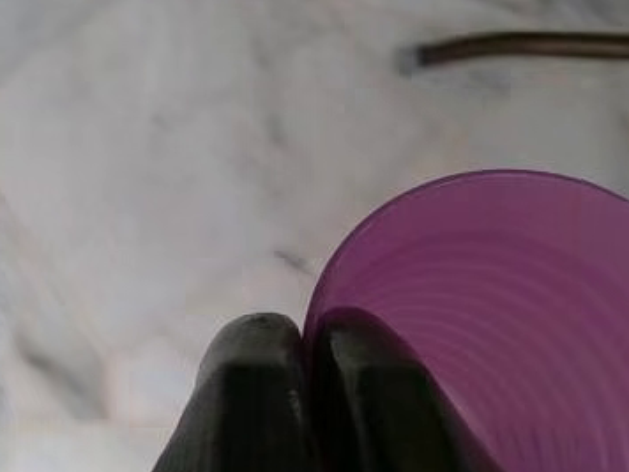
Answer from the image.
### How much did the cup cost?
Can't tell from the photo.

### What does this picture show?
Dark gripper fingers hold the rim of a purple cup above a pale, marble-patterned surface, with part of a thin brown object at the upper right.

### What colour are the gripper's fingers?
Dark grey or black.

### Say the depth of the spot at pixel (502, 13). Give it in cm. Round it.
80

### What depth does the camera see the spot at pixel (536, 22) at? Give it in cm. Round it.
80

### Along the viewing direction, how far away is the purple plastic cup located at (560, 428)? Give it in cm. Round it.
13

